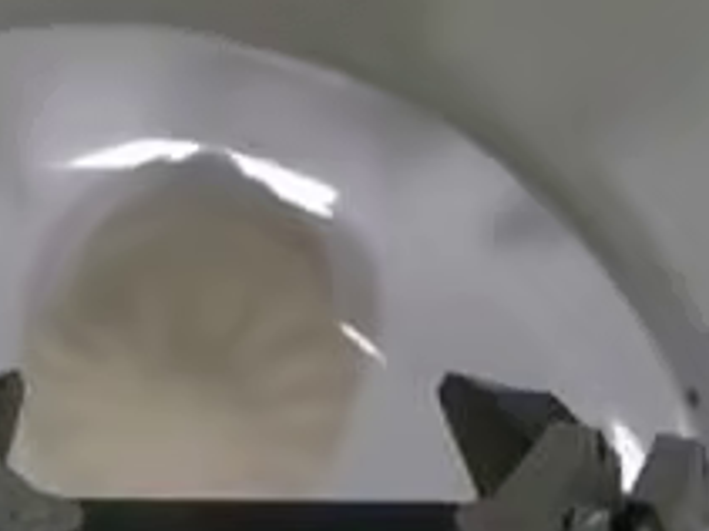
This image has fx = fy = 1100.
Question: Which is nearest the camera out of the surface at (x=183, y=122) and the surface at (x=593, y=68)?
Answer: the surface at (x=183, y=122)

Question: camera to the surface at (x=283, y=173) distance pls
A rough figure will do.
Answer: 28 cm

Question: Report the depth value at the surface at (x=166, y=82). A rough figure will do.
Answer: 27 cm

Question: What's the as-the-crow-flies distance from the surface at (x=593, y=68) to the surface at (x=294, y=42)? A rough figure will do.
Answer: 8 cm

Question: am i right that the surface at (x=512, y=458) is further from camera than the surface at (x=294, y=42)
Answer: no

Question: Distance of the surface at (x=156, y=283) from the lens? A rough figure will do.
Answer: 28 cm

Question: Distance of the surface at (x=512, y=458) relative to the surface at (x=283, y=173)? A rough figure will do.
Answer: 11 cm

